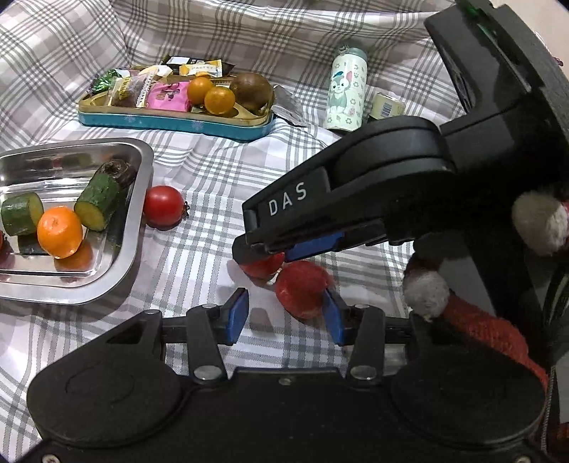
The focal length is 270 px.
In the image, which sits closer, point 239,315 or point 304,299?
point 239,315

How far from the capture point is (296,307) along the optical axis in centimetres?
16.4

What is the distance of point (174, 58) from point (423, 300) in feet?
1.76

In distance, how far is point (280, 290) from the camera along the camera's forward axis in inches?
6.73

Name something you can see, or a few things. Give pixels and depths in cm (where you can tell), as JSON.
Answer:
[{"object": "small jar", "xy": [387, 105], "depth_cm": 39.0}, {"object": "teal tin tray", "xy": [178, 122], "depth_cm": 29.6}, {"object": "cartoon-printed bottle", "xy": [347, 92], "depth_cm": 38.2}, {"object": "red knitted sleeve", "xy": [498, 331]}]

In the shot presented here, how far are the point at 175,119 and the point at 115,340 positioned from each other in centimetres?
29.5

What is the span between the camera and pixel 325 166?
8.3 cm

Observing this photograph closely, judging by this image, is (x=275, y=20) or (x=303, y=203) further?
(x=275, y=20)

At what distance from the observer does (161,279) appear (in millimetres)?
177

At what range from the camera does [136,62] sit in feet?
1.27

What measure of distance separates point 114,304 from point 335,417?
0.17 meters

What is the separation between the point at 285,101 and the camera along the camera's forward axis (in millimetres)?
388

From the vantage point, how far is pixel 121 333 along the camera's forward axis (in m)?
0.07

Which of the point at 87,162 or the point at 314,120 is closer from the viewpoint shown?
the point at 87,162

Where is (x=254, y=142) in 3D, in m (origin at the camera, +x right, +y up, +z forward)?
(-0.041, 0.111, 0.314)

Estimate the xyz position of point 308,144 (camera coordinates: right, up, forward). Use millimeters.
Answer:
(29, 116, 341)

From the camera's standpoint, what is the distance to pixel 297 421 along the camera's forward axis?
0.149 feet

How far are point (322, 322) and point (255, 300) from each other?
0.05 metres
